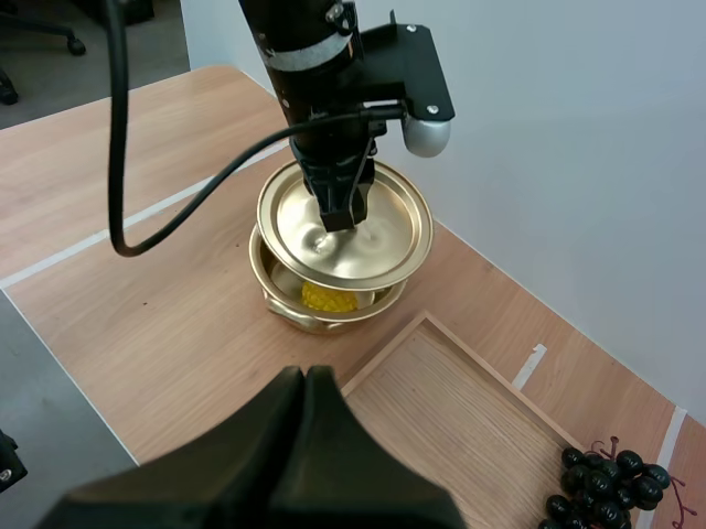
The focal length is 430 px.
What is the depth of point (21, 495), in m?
0.93
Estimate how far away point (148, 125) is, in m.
0.59
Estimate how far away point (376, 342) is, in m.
0.47
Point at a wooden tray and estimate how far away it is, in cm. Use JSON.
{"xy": [427, 397], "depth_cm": 43.4}
